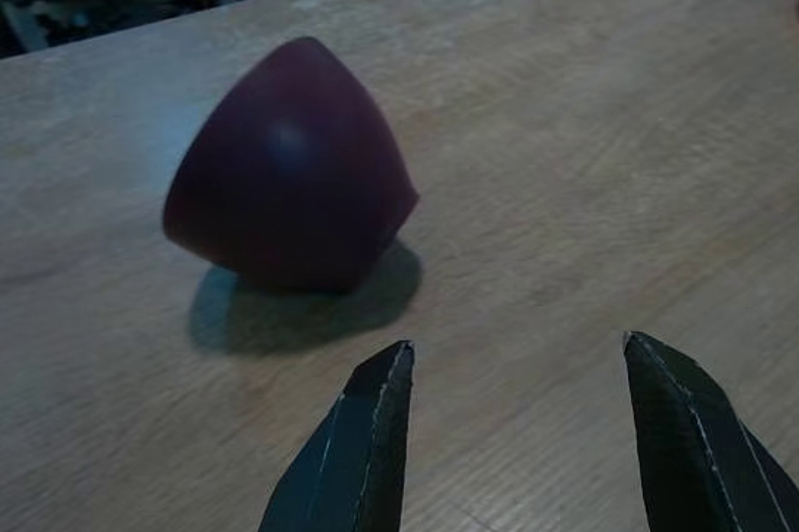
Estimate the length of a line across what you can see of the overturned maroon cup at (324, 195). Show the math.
Physical size ≈ 7.0 cm
Edges: (210, 116), (392, 242)
Size in the image = sqrt((392 - 210)^2 + (242 - 116)^2) = 221 px
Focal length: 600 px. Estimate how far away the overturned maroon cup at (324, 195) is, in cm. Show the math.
Distance from the camera = focal length * physical size / size in the image = 600 * 7.0 / 221 = 19.0 cm
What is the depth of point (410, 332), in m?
0.218
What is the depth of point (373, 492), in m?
0.074
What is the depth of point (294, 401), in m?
0.196
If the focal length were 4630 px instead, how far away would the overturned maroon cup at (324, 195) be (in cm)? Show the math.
Distance from the camera = focal length * physical size / size in the image = 4630 * 7.0 / 221 = 146.7 cm
